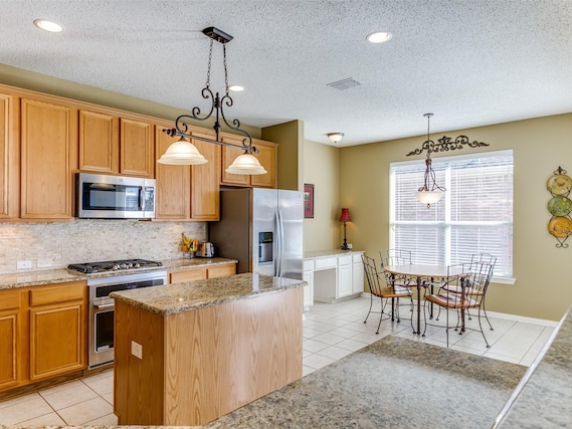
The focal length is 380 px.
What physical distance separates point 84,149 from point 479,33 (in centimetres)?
344

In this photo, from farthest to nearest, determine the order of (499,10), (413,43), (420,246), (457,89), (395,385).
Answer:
(420,246), (457,89), (413,43), (499,10), (395,385)

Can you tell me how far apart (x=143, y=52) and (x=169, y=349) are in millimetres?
2340

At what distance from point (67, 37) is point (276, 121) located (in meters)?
2.89

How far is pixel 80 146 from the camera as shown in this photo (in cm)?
348

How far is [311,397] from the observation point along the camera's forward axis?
1.11m

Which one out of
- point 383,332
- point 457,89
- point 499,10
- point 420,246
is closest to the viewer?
point 499,10

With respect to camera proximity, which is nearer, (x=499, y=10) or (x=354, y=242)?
(x=499, y=10)

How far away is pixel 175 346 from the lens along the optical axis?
2081mm

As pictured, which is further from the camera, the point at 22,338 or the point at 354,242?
the point at 354,242

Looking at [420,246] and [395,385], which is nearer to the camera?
[395,385]

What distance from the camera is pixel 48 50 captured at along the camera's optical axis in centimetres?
298

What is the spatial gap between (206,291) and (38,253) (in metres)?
2.05

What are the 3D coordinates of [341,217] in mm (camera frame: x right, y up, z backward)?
(999, -56, -6848)

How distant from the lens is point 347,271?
6360 millimetres

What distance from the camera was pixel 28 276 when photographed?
309 cm

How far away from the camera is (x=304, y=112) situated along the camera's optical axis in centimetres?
475

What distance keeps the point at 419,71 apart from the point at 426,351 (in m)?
2.71

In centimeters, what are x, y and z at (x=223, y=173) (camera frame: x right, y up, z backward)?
(-80, 52, -476)

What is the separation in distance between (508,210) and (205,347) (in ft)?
15.6

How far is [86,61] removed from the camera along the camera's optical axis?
3.20m

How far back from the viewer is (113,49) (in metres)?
2.97

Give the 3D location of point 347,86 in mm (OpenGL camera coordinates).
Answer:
(613, 1281, -3789)
